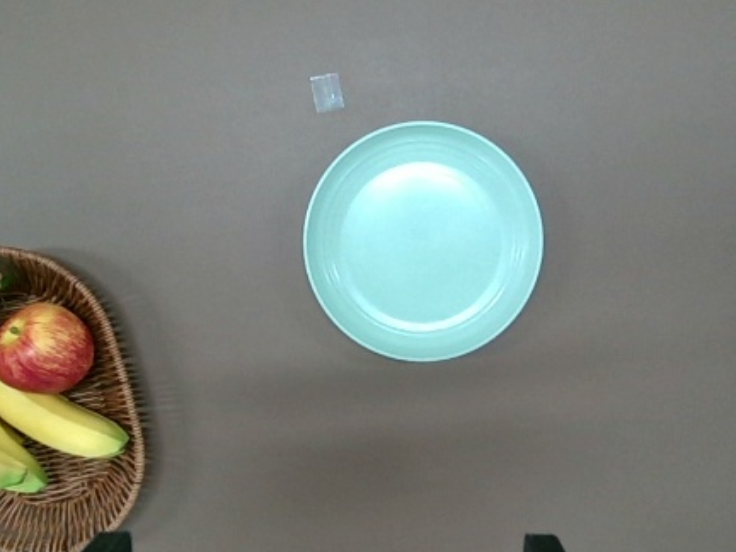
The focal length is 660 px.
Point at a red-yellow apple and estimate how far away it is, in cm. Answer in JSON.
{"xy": [43, 350], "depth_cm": 52.9}
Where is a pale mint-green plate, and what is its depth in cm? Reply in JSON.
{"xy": [425, 232], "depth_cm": 56.2}
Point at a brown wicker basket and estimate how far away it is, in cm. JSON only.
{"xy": [87, 496], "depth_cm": 60.3}
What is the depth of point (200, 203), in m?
0.571
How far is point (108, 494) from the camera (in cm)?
59.5
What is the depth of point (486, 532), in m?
0.598
